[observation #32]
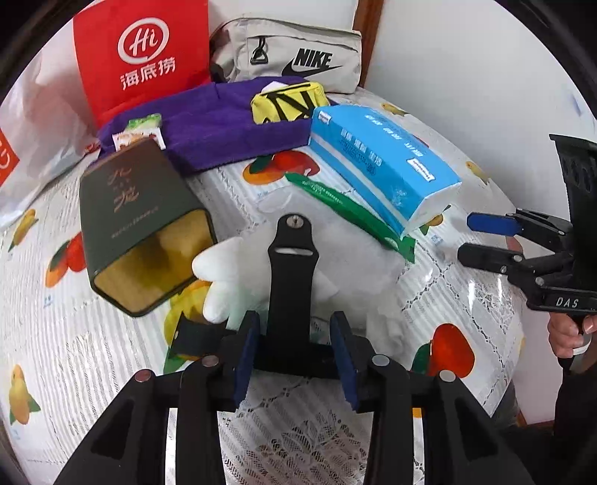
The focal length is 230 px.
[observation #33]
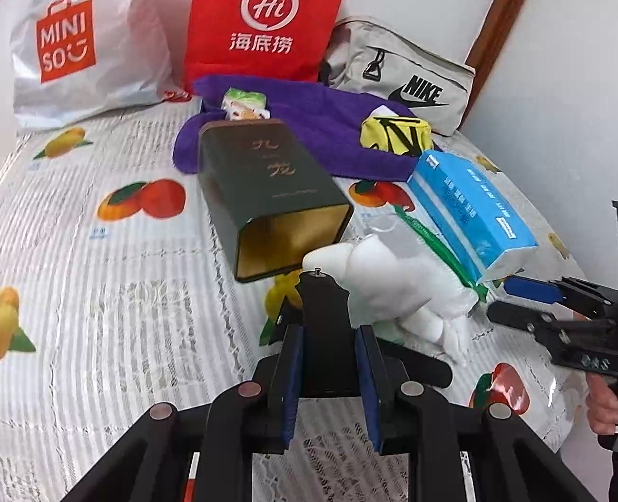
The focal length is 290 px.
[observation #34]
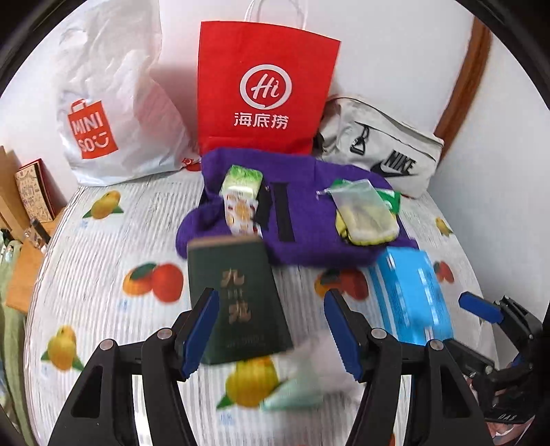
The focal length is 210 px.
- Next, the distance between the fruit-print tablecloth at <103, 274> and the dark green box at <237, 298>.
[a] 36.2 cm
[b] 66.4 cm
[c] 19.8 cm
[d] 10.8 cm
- [c]
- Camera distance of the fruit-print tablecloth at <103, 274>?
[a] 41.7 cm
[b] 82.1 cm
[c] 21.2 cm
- [c]
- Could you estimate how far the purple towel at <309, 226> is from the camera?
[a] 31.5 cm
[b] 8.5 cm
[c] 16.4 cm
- [a]
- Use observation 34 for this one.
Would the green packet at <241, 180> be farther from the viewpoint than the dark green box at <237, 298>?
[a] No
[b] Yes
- [b]
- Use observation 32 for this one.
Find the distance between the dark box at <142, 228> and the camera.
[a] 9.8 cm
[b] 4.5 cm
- [a]
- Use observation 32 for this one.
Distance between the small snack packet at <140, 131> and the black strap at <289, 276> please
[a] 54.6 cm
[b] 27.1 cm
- [b]
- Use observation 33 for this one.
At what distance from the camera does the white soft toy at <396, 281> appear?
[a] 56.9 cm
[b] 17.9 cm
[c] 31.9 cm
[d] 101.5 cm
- [b]
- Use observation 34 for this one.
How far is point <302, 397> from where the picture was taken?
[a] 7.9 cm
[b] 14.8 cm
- [b]
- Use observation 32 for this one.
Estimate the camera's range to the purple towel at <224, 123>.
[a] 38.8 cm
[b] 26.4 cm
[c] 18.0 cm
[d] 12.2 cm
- [b]
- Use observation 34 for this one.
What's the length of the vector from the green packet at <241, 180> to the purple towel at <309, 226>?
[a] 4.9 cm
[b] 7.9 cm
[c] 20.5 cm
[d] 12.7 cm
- [d]
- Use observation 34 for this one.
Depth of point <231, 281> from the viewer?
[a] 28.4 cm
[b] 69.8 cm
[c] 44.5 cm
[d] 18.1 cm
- [d]
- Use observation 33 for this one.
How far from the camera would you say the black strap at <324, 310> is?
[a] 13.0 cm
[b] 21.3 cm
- [a]
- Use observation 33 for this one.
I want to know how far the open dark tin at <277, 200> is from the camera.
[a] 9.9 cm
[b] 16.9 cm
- [b]
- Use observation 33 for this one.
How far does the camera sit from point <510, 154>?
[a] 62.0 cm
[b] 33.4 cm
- [a]
